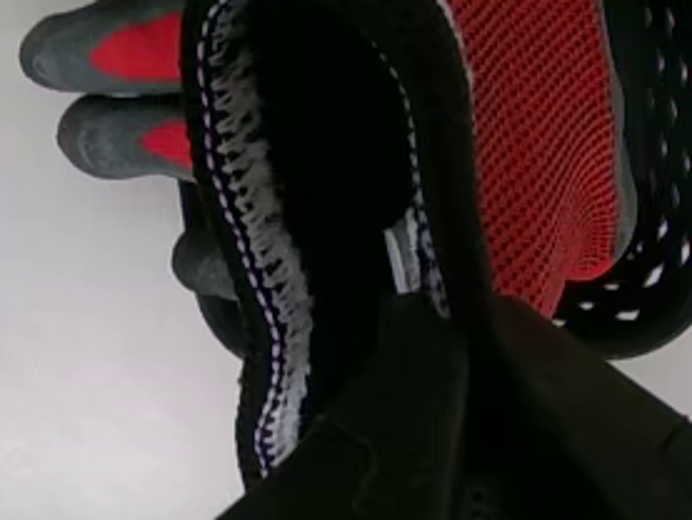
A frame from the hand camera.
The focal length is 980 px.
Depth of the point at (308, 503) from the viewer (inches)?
2.4 inches
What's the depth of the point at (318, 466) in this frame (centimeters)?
6.7 centimeters
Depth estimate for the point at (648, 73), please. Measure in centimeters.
25.3 centimeters
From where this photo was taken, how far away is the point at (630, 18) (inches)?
9.9 inches
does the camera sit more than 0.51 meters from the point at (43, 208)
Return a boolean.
false
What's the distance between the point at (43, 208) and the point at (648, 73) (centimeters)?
18.1 centimeters
